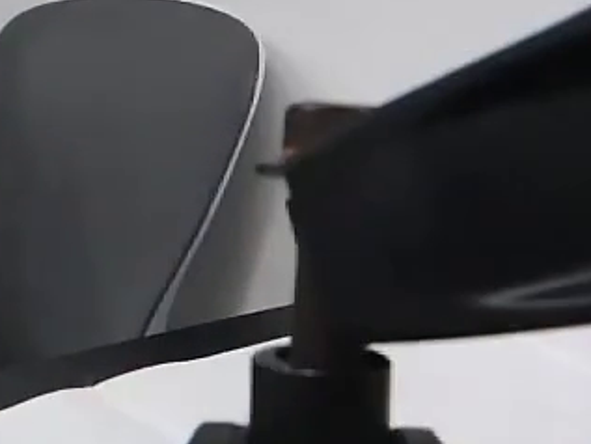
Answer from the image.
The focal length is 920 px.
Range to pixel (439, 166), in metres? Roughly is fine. Around 0.09 m.
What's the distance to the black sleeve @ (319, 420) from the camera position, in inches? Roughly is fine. Around 4 in.
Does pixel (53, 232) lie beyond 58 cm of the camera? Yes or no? Yes.
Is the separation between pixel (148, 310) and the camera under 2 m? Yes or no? Yes.
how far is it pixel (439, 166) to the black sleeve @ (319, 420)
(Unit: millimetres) Around 33 mm.
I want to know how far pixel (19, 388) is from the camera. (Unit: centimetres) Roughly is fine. Around 63 cm.
